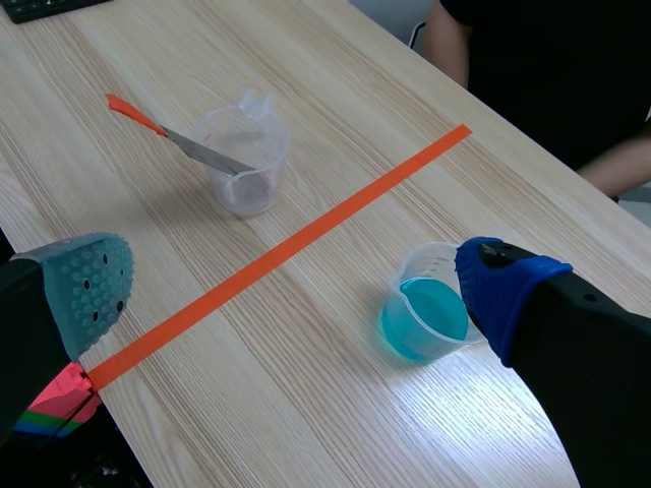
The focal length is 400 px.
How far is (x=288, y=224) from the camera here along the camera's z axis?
44.8 centimetres

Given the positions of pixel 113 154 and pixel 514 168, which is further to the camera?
pixel 514 168

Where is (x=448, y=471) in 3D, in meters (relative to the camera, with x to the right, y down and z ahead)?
(0.102, 0.200, 0.344)

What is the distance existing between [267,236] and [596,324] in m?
0.39

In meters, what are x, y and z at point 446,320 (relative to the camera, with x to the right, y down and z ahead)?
(0.113, 0.078, 0.391)

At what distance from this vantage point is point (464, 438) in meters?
0.36

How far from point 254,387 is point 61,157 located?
34.9 cm

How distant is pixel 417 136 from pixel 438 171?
0.06 m

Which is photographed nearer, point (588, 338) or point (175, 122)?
point (588, 338)

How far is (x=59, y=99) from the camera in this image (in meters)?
0.50

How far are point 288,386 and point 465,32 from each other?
64.8cm

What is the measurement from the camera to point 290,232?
44.3cm

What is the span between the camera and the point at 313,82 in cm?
56.9

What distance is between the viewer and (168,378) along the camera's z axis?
0.35 metres

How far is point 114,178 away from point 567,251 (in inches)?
21.19

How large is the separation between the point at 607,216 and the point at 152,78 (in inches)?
24.82

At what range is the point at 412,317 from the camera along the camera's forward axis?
0.32 meters

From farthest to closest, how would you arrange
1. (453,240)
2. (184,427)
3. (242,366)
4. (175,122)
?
1. (175,122)
2. (453,240)
3. (242,366)
4. (184,427)

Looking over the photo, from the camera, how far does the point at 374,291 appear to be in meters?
0.42

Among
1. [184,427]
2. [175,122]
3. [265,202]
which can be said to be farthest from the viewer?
[175,122]

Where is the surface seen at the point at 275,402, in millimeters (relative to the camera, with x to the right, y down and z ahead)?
(-50, 143, 355)

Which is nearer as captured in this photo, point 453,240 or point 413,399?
point 413,399

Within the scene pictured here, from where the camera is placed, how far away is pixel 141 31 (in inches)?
22.78
